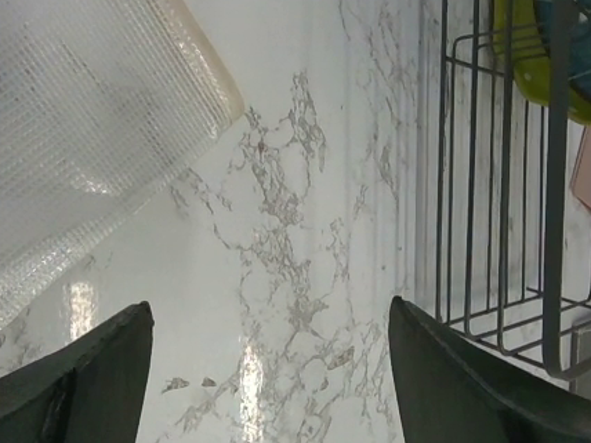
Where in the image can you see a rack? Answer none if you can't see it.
(x=488, y=188)
